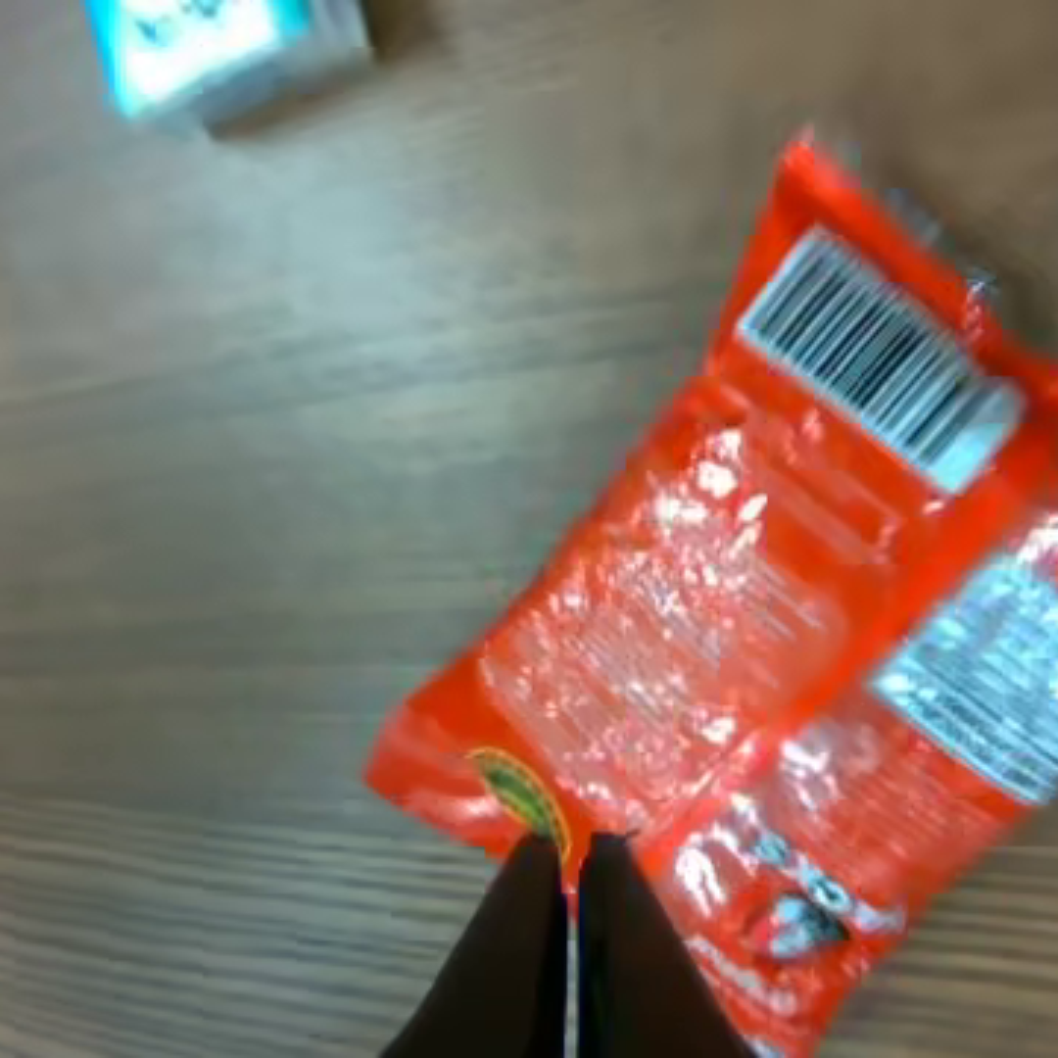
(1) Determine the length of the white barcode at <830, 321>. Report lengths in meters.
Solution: 0.044
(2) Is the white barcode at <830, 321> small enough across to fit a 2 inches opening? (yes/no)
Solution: Yes
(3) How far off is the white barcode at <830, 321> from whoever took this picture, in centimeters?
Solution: 15.3
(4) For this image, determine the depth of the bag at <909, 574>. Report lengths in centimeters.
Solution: 15.4
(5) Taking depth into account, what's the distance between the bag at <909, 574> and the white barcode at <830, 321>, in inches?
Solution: 1.7
